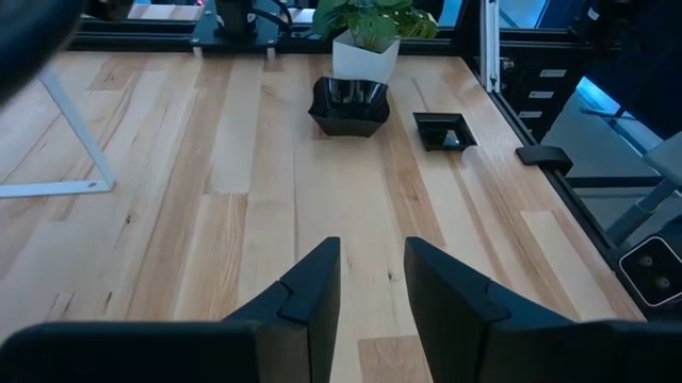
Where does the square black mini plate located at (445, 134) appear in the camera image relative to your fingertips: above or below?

In the camera image, the square black mini plate located at (445, 134) is above the fingertips.

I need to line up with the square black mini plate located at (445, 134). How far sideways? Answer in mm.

Laterally, the square black mini plate located at (445, 134) lies away from the gripper tips by 110 mm to the right.

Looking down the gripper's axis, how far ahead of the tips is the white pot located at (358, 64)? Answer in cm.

In the pointing direction, the distance still to close between the jaws and the white pot located at (358, 64) is 36.3 cm.

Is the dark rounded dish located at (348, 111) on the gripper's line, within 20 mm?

yes

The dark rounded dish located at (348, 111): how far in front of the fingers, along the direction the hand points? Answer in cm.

Counting only the direction the gripper points, the dark rounded dish located at (348, 111) is ahead of the jaw tips by 32.7 cm.

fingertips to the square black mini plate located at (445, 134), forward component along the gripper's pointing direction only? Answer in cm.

Along the gripper's pointing direction, the square black mini plate located at (445, 134) lies ahead of the fingertips by 31.2 cm.

